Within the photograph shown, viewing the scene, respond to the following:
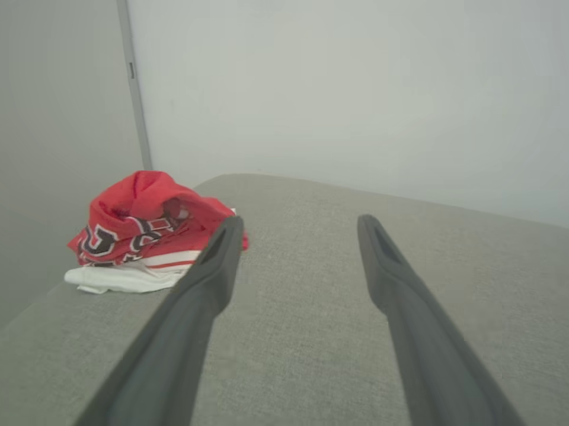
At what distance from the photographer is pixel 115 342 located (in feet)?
0.825

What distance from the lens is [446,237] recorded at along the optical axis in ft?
1.223

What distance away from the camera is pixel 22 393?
0.222m

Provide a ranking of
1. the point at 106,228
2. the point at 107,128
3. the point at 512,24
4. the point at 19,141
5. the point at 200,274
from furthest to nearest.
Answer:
the point at 107,128
the point at 19,141
the point at 512,24
the point at 106,228
the point at 200,274

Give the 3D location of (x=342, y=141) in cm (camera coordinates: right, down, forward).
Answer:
(13.4, -16.7, 66.5)

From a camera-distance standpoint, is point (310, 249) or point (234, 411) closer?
point (234, 411)

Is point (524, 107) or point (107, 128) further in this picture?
point (107, 128)

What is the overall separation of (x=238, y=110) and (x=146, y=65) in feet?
0.880

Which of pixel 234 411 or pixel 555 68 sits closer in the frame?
pixel 234 411

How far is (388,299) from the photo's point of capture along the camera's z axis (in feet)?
0.248

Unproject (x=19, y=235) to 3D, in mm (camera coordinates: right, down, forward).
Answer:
(-510, 43, 581)

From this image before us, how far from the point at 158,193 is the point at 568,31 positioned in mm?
708

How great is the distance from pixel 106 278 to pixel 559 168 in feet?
2.598

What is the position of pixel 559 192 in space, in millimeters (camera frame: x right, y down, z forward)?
(583, -42, 551)

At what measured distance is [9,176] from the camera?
0.544m

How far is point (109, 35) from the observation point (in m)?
0.670

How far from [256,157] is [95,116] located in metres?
0.378

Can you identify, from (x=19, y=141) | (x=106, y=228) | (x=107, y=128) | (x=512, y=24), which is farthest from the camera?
(x=107, y=128)

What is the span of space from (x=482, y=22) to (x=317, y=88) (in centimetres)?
33.4

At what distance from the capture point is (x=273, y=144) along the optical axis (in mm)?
728

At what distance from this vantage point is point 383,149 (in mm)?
640

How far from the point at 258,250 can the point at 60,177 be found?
1.786 feet

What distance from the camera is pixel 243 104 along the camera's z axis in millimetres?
706
